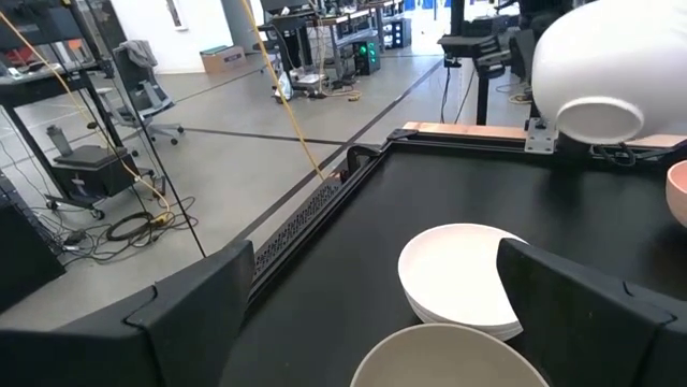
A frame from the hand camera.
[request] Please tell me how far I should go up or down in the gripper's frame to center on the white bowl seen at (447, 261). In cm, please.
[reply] Around 16.3 centimetres down, I think.
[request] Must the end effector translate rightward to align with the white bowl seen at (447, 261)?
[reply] yes
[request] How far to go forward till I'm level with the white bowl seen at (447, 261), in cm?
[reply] Roughly 27.4 centimetres.
